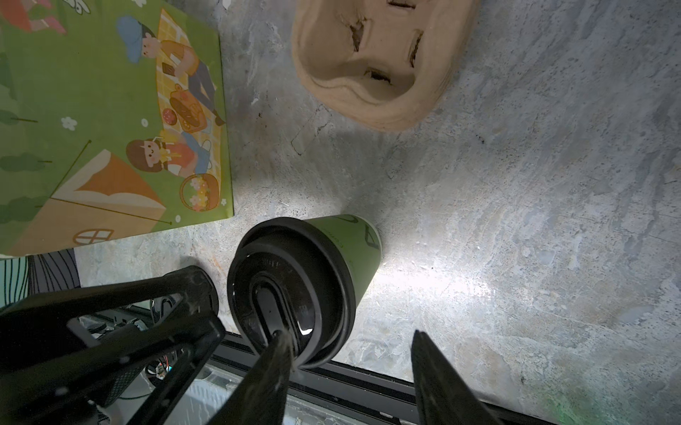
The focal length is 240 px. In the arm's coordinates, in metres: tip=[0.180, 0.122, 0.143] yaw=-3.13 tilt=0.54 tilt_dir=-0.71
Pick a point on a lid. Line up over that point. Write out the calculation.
Lid: pixel (282, 282)
Going straight down, the gripper lands at: (410, 249)
Gap right in the picture ~ -0.049 m
Gap up in the picture ~ 0.009 m (as if seen from straight overhead; perspective puts the point's pixel below the landing spot)
Picture right, in the arm's axes = (cos(yaw), sin(yaw)) = (cos(-3.13), sin(-3.13)) = (-1.000, -0.012)
Picture up, in the arm's axes = (-sin(yaw), cos(yaw)) = (0.012, -1.000)
Move = gap right * picture right + gap up * picture up = -0.049 * (-1.000, -0.012) + 0.009 * (0.012, -1.000) = (0.049, -0.008) m
Target = tip + move = (0.180, 0.122) + (0.049, -0.008) = (0.229, 0.114) m
Length of the move = sqrt(0.049**2 + (-0.008)**2) = 0.050 m
Lined up already (within 0.02 m)? 0.050 >= 0.02, so no
